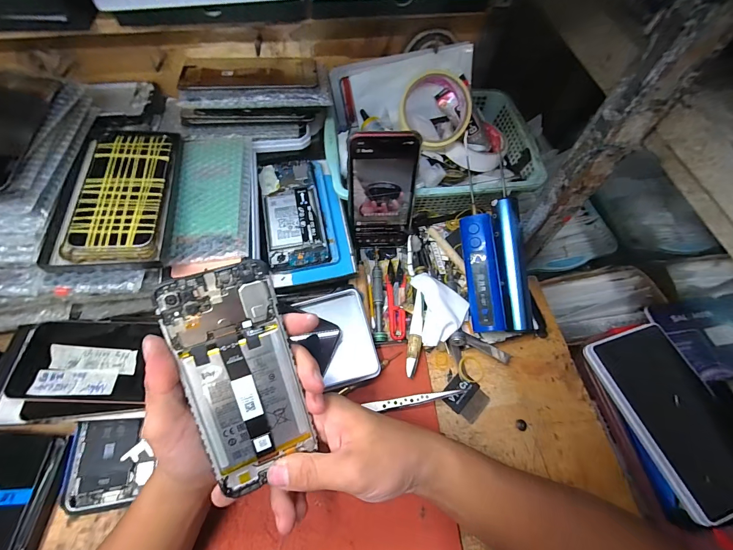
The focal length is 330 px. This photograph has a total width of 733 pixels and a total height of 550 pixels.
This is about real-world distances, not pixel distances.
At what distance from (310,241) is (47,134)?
0.868ft

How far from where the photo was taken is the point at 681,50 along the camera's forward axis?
0.197 metres

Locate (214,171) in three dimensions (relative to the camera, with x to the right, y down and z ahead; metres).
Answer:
(-0.175, -0.120, 0.378)

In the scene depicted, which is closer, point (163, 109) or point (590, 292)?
point (163, 109)

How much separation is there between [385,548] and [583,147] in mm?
387

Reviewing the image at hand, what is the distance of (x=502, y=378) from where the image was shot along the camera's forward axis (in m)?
0.360

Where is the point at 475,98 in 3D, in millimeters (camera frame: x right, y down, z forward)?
(161, -260, 482)

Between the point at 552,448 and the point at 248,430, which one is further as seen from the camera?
the point at 552,448

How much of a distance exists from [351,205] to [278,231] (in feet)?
0.300

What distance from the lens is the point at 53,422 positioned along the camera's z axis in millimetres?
315

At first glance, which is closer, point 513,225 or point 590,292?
point 513,225

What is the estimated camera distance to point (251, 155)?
0.398m

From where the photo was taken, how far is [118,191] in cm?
33.0

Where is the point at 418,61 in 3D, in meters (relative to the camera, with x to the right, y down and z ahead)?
(0.066, -0.270, 0.413)

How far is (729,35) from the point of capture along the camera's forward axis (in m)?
0.192

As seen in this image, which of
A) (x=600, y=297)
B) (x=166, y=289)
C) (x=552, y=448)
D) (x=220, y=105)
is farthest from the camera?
(x=600, y=297)

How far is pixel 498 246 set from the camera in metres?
0.383

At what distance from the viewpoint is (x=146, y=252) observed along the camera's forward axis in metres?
0.311

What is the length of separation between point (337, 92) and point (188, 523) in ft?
1.579

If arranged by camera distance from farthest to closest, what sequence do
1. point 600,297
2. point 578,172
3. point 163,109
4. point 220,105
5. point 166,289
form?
1. point 600,297
2. point 163,109
3. point 220,105
4. point 578,172
5. point 166,289

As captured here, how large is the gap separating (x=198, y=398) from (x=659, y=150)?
382 mm

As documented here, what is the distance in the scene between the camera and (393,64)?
419 millimetres

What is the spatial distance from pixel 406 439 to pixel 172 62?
493mm
